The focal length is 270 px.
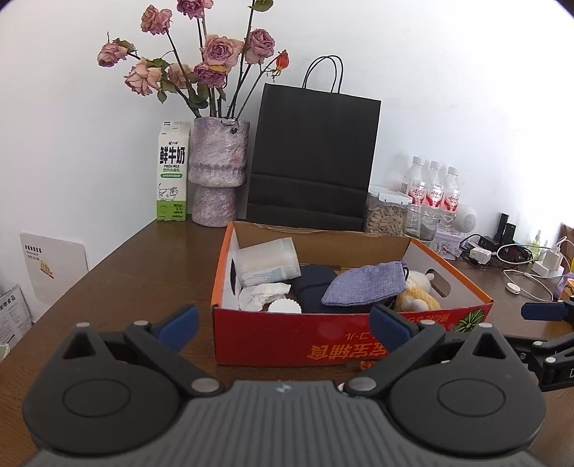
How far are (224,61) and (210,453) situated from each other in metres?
0.509

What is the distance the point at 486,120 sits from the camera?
595 millimetres

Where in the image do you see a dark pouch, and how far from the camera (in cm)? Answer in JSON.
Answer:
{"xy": [314, 287], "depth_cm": 34.1}

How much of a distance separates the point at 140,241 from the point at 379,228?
20.54 inches

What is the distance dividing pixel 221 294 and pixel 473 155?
0.807 m

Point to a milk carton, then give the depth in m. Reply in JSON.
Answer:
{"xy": [172, 172], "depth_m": 0.563}

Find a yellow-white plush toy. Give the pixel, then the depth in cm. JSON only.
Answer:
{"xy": [416, 298], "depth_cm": 29.6}

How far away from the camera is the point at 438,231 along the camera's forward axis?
1.913ft

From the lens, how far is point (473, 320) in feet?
0.844

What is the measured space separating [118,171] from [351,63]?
70.4 cm

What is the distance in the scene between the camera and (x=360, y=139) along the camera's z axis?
1.713 ft

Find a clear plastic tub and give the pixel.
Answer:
[267,262]

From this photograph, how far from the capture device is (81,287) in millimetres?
301

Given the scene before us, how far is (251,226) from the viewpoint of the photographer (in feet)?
1.383

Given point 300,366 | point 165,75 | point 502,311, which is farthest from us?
point 165,75

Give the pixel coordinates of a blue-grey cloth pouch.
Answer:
[366, 286]

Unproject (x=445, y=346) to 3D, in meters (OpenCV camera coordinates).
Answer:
(0.059, 0.039, 0.080)

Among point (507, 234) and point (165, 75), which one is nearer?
point (165, 75)

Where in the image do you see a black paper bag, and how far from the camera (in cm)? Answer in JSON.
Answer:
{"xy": [316, 162], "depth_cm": 54.8}

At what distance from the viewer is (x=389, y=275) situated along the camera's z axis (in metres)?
0.316

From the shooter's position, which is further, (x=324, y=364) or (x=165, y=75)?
(x=165, y=75)

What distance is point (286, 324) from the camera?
0.712 feet

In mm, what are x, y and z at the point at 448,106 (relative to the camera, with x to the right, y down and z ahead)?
(467, -381, 591)
